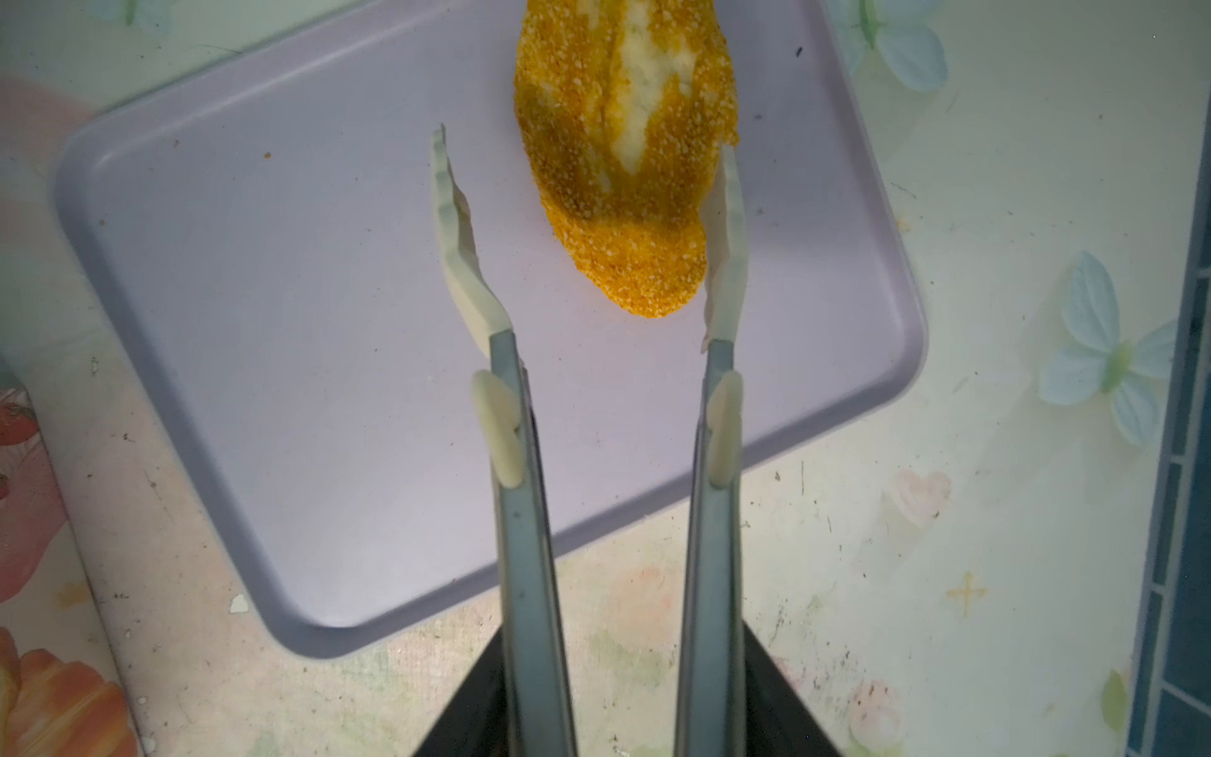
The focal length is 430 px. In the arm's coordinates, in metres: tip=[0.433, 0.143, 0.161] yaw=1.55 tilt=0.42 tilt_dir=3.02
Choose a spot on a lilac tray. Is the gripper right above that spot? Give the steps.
Lilac tray: at (294, 263)
Going straight down, the gripper lands at: (599, 480)
Gap right in the picture ≈ -0.154 m
Gap up in the picture ≈ 0.108 m
Picture right, in the arm's axes = (cos(yaw), sin(yaw)) = (cos(1.55), sin(1.55)) = (0.021, 1.000)
Picture up, in the arm's axes = (-sin(yaw), cos(yaw)) = (-1.000, 0.021)
Move = gap right * picture right + gap up * picture up = -0.154 * (0.021, 1.000) + 0.108 * (-1.000, 0.021) = (-0.111, -0.152) m
Goal = tip + move = (0.433, 0.143) + (-0.111, -0.152) = (0.322, -0.009) m
Length of the move = sqrt((-0.111)^2 + (-0.152)^2) = 0.188 m
Lined up (within 0.02 m)? 0.188 >= 0.02, so no
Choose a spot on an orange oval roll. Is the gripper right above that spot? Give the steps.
Orange oval roll: at (628, 165)
Going straight down, the gripper lands at: (599, 480)
Gap right in the picture ≈ 0.011 m
Gap up in the picture ≈ 0.133 m
Picture right, in the arm's axes = (cos(yaw), sin(yaw)) = (cos(1.55), sin(1.55)) = (0.021, 1.000)
Picture up, in the arm's axes = (-sin(yaw), cos(yaw)) = (-1.000, 0.021)
Move = gap right * picture right + gap up * picture up = 0.011 * (0.021, 1.000) + 0.133 * (-1.000, 0.021) = (-0.133, 0.014) m
Goal = tip + move = (0.433, 0.143) + (-0.133, 0.014) = (0.300, 0.157) m
Length of the move = sqrt((-0.133)^2 + 0.014^2) = 0.134 m
Lined up (within 0.02 m)? 0.134 >= 0.02, so no
